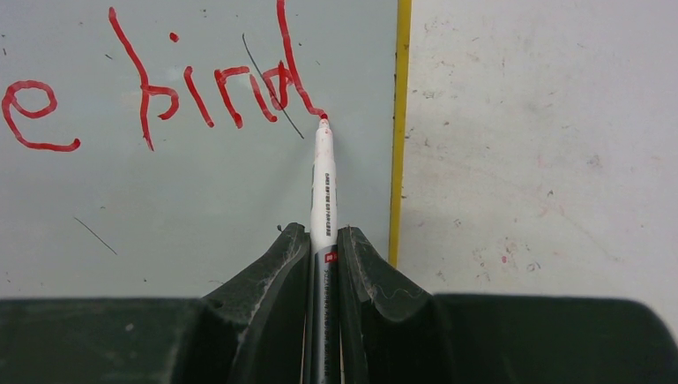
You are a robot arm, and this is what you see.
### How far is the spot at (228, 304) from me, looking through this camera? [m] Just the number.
0.07

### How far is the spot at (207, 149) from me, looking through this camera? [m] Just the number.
0.19

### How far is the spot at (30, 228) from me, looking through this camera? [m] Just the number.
0.22

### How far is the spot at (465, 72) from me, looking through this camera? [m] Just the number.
0.38

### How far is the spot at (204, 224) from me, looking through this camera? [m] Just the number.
0.22

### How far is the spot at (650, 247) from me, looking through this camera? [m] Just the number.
0.30

